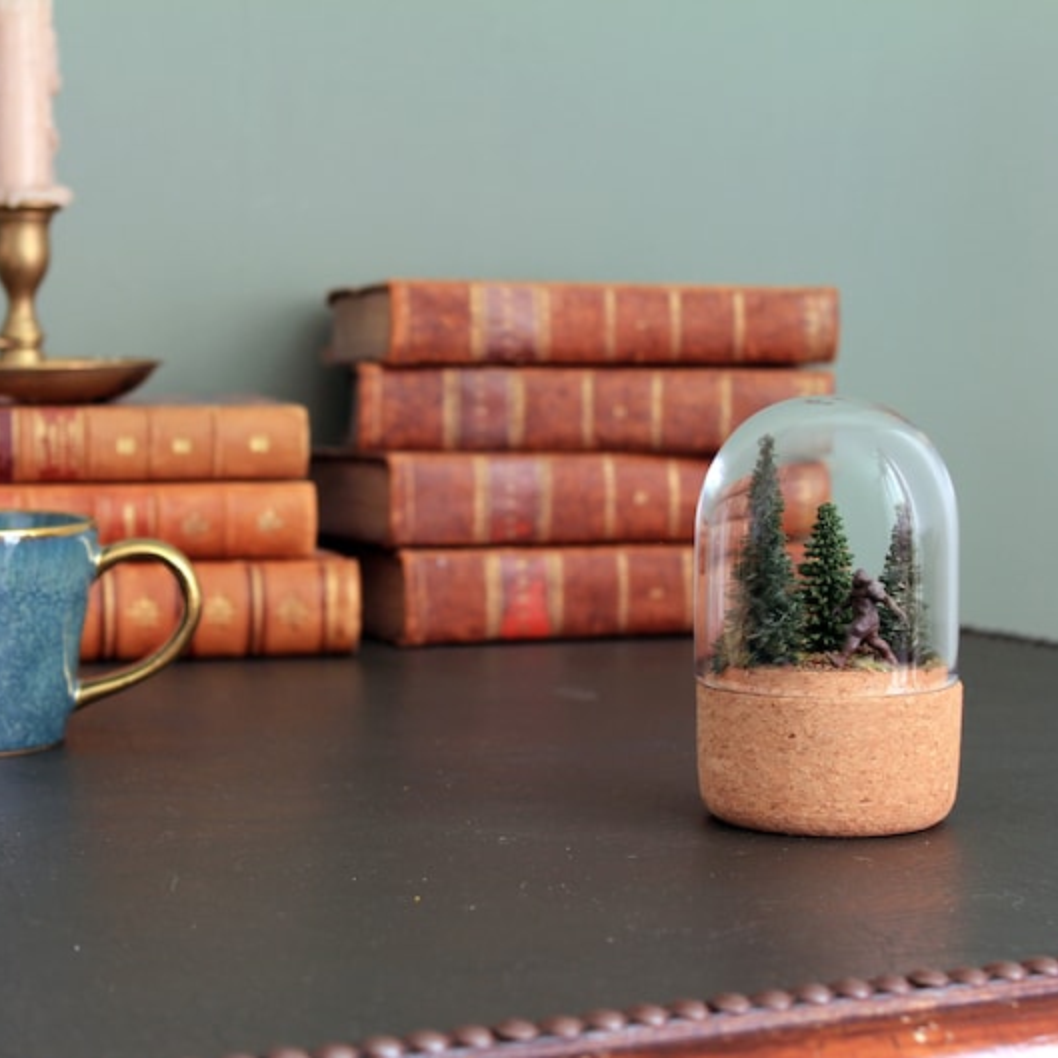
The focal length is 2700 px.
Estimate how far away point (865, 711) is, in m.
0.729
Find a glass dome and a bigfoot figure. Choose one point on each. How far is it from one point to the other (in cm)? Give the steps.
Glass dome: pixel (827, 551), depth ≈ 74.3 cm
Bigfoot figure: pixel (867, 621), depth ≈ 73.9 cm
Gap in the image plane ≈ 2.2 cm
Depth gap = 74.3 - 73.9 = 0.4 cm
Distance = sqrt(gap in the image plane^2 + depth gap^2) = sqrt(2.2^2 + 0.4^2) = 2.2 cm
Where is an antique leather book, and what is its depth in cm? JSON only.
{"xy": [525, 499], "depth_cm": 104.2}
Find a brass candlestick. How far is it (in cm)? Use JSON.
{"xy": [11, 339], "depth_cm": 103.5}
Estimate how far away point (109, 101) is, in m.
1.100
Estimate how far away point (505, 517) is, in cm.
104.0
